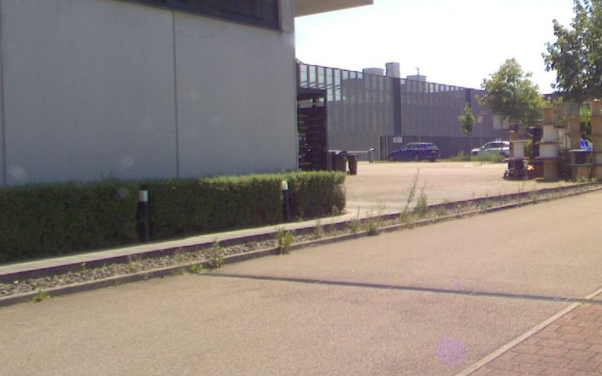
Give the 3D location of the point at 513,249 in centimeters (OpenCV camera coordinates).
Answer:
(304, 86, 1019)

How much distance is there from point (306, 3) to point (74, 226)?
9.14m

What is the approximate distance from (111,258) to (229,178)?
10.5ft

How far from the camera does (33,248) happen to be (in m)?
10.2

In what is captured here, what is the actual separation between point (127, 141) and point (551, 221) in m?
7.81

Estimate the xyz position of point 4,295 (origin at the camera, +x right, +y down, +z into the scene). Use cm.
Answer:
(-297, 105, 843)

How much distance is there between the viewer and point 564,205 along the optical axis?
57.6ft

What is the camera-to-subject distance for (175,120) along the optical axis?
13.3 metres

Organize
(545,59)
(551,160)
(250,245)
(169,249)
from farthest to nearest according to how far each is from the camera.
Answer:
(545,59), (551,160), (250,245), (169,249)

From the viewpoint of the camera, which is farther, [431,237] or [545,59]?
[545,59]

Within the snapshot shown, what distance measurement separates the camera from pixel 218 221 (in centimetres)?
1238

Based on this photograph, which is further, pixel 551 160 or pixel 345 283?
pixel 551 160

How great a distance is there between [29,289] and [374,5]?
455 inches

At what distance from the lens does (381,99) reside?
78.8 meters

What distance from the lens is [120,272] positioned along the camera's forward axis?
9.51 meters

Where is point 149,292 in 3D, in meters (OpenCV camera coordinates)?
(-1.59, 1.09, 8.59)

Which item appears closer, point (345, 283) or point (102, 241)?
point (345, 283)

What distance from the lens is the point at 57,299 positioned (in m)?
8.50

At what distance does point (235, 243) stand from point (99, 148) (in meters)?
2.73

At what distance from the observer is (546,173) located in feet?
86.1

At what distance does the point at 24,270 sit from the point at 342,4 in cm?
1084

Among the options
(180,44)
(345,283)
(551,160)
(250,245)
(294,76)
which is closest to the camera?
(345,283)

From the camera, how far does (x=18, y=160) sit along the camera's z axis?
11312 mm
